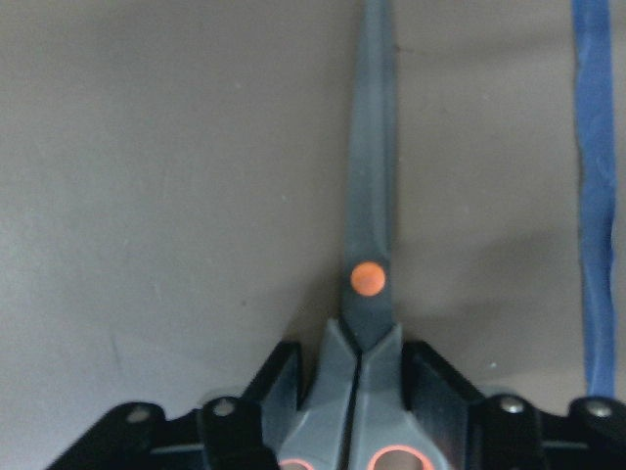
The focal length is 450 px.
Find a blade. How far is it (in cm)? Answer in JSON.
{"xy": [366, 315], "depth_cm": 14.1}
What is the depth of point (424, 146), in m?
0.133
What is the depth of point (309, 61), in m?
0.128
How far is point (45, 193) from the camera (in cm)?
13.7
